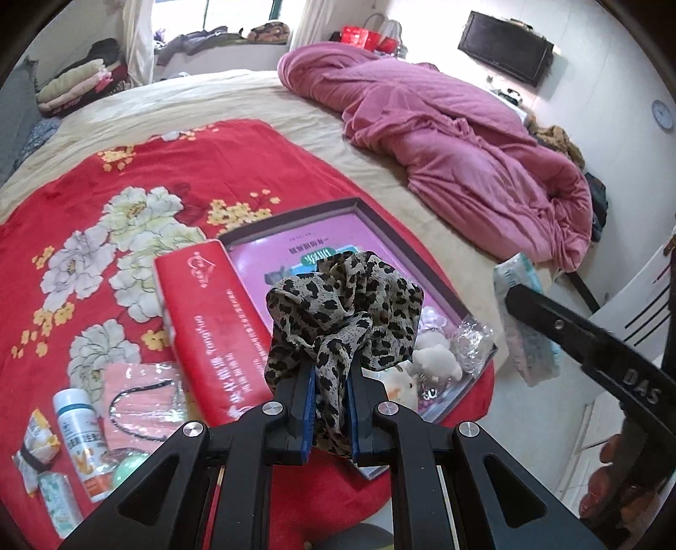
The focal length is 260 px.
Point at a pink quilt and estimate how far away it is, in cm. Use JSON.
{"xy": [444, 135], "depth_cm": 44.4}
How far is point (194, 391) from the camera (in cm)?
14.5
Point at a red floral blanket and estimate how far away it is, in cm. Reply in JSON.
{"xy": [127, 203], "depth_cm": 31.8}
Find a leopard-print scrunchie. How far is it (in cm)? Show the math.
Position in the image: (344, 304)
Edges: (265, 300), (379, 371)
Apparent size = √((379 − 265)² + (371 − 300)²) = 134 px
Actual size ≈ 6.0 cm
Depth = focal length × actual size ÷ apparent size = 260 × 6.0 ÷ 134 = 11.6 cm
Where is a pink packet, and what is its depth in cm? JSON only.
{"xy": [140, 402], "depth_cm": 17.2}
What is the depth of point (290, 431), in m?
0.072
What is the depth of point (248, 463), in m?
0.053
